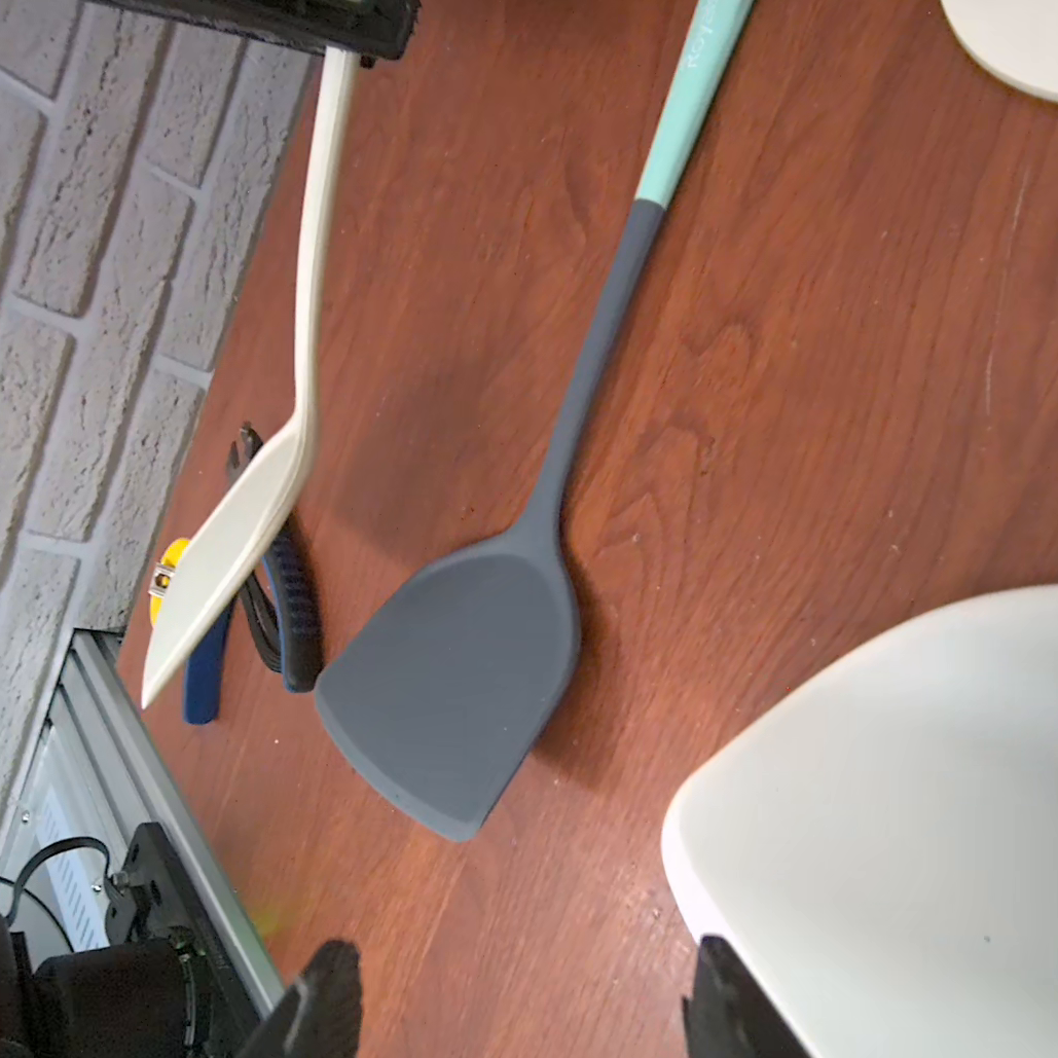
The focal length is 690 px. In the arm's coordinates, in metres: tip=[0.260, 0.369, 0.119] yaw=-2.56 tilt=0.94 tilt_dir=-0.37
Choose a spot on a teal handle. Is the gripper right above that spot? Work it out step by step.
Teal handle: pixel (680, 107)
Going straight down, the gripper lands at: (708, 920)
Error right in the image ~ -0.011 m
Error up in the image ~ 0.225 m
Image right, in the arm's axes = (cos(yaw), sin(yaw)) = (cos(-2.56), sin(-2.56)) = (-0.836, -0.549)
Image up, in the arm's axes = (-sin(yaw), cos(yaw)) = (0.549, -0.836)
Move = error right * image right + error up * image up = -0.011 * (-0.836, -0.549) + 0.225 * (0.549, -0.836) = (0.133, -0.182) m
Goal = tip + move = (0.260, 0.369) + (0.133, -0.182) = (0.393, 0.187) m
Distance to move = sqrt(0.133**2 + (-0.182)**2) = 0.225 m
Lined up (within 0.02 m)? 0.225 >= 0.02, so no
